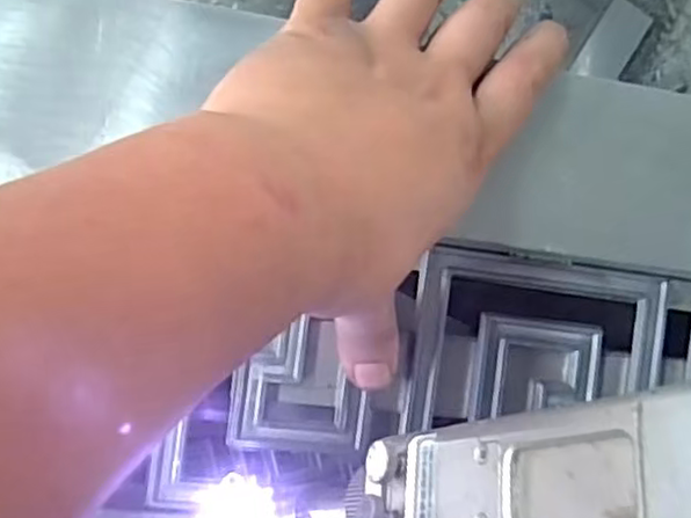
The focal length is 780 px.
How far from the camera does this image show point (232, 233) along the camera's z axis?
0.17m

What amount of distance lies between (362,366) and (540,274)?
8.6 cm

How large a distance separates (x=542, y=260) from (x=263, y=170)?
0.565 ft

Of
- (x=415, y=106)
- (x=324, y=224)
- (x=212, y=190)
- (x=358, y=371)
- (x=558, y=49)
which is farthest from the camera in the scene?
(x=358, y=371)

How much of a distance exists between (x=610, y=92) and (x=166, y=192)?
193mm

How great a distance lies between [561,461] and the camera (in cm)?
15.7

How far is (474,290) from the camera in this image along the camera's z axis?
36.2cm

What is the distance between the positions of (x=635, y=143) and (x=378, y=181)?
0.13 m

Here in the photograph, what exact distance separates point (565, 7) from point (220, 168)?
29.54 inches

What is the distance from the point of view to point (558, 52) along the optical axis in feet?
0.92

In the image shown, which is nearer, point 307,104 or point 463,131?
point 307,104

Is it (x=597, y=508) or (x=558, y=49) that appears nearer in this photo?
(x=597, y=508)

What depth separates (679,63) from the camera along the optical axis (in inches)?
33.82

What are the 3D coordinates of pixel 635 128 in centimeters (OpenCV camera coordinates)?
(11.1, -5.0, 29.5)

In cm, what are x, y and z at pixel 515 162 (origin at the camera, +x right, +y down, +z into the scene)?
(6.4, -3.6, 29.2)

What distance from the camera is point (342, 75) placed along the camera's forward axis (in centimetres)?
24.2

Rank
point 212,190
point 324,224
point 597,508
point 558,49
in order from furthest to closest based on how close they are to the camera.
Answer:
point 558,49, point 324,224, point 212,190, point 597,508

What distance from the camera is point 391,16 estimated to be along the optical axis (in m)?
0.27

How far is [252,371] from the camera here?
12.23 inches

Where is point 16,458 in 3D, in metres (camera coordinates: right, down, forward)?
(-0.055, 0.034, 0.132)

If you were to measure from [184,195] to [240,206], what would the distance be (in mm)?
13

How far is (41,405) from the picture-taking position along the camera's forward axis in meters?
0.14
